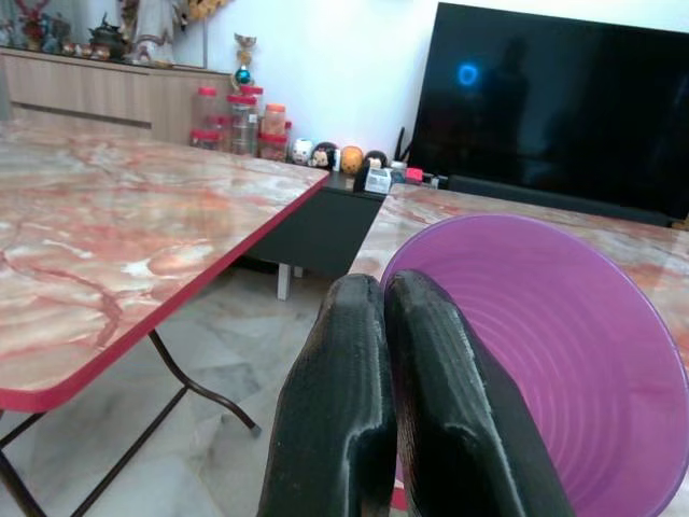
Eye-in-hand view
Q1. Let me know the depth of the surface at [666, 268]. Use a full sentence.
A1. The distance from the camera to the surface at [666, 268] is 0.715 meters.

Q2. closer one? the surface at [595, 233] / the surface at [65, 186]
Use a full sentence.
A2. Between the surface at [595, 233] and the surface at [65, 186], the one closer to the camera is the surface at [65, 186].

Q3. The surface at [590, 473] — depth? Use a full sentence.
A3. Looking through the camera, the surface at [590, 473] is about 0.111 meters away.

Q4. Give me the depth of the surface at [655, 430]. Use a full sentence.
A4. Looking through the camera, the surface at [655, 430] is about 0.101 meters away.

Q5. Which has the larger distance to the camera, the surface at [29, 136] or the surface at [487, 274]? Use a full sentence.
A5. When the surface at [29, 136] and the surface at [487, 274] are compared by camera distance, the farther is the surface at [29, 136].

Q6. Work out how far the surface at [29, 136] is from the surface at [595, 233]. Use a full sentence.
A6. The estimated distance from the surface at [595, 233] to the surface at [29, 136] is 1.269 meters.

